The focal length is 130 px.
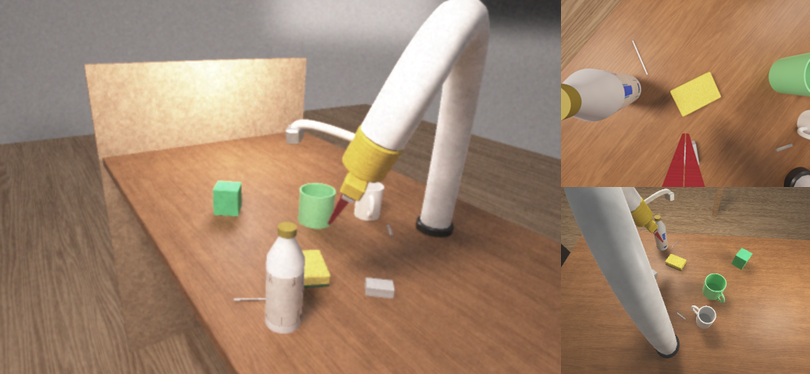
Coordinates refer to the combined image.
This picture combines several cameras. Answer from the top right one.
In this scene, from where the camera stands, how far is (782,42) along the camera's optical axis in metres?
0.321

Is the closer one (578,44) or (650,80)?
(650,80)

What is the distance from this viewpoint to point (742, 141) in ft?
1.086

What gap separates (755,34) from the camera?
310 millimetres

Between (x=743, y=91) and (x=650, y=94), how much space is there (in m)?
0.220

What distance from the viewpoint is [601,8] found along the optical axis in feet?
3.494

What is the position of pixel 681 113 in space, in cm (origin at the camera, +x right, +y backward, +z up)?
(-0.8, -27.6, -4.1)

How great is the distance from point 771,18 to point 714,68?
0.183 metres

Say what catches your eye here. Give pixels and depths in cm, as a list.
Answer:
- bottle [597,94]: 13.2 cm
- sponge [696,93]: 27.5 cm
- mug [791,75]: 26.4 cm

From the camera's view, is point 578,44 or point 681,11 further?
point 578,44

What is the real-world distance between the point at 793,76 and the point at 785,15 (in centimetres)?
16.5

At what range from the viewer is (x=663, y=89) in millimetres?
293

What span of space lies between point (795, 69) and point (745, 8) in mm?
172

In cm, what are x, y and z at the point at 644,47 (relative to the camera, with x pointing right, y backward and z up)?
(-8.6, -27.9, 9.8)

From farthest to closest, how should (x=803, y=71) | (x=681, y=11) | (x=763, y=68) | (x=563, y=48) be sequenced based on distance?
(x=563, y=48) > (x=763, y=68) > (x=681, y=11) > (x=803, y=71)

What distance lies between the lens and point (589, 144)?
282mm

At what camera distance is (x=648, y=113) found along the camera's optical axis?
0.961ft

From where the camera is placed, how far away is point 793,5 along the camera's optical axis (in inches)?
12.44
